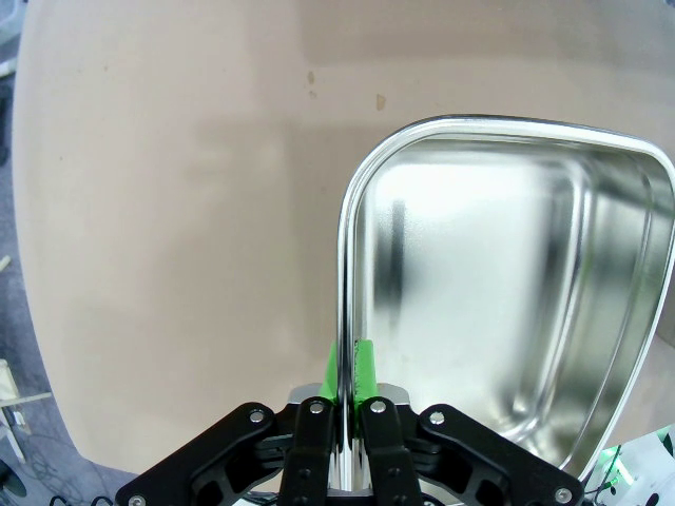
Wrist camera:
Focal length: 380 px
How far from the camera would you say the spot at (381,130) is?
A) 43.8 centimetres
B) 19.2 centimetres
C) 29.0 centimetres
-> C)
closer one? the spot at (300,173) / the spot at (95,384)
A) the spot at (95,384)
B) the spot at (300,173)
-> B)
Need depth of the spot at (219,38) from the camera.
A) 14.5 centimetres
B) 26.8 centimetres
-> B)
